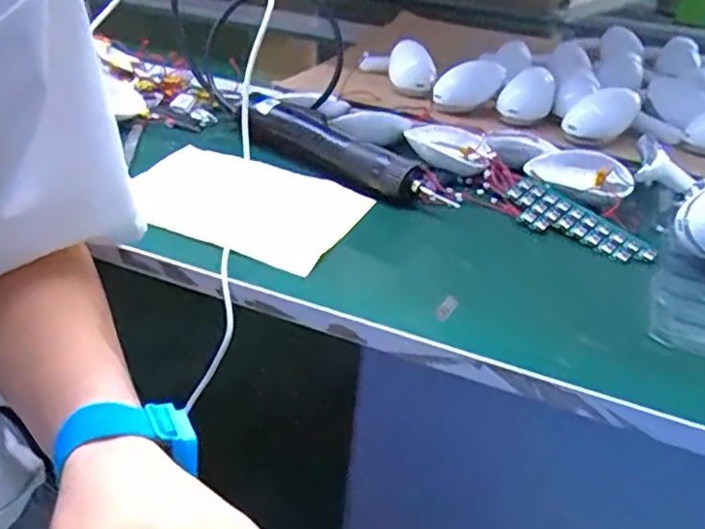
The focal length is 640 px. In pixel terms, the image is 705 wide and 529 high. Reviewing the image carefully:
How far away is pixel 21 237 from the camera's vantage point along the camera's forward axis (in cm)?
34.9

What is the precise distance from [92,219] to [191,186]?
0.234 meters

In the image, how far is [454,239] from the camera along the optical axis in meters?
0.483

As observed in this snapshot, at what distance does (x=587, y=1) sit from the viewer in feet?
3.693

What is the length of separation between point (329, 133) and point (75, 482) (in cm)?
37.3

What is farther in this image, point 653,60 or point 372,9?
point 372,9

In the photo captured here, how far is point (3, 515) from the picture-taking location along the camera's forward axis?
14.03 inches

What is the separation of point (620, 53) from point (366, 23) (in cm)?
41.0

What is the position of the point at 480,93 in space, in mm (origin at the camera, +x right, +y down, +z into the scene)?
(129, -172, 648)

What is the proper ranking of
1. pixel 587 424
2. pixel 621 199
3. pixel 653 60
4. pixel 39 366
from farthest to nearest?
1. pixel 653 60
2. pixel 621 199
3. pixel 587 424
4. pixel 39 366

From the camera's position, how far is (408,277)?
44.8cm

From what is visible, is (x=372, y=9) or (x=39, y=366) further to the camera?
(x=372, y=9)

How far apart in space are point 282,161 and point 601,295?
279mm

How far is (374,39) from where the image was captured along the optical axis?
100.6 cm

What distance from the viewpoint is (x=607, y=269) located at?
0.465 metres

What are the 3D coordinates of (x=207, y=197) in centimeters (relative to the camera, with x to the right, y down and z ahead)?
(-13.7, -6.4, 60.3)

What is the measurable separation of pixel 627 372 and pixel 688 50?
62.2 centimetres

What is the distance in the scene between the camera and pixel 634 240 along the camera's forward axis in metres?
0.481

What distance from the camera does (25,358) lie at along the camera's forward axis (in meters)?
0.345

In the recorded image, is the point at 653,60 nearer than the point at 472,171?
No

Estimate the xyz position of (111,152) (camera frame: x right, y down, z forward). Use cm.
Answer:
(-13.5, -6.3, 35.5)

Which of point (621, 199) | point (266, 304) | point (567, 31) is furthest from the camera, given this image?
point (567, 31)

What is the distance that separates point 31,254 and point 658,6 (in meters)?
1.336
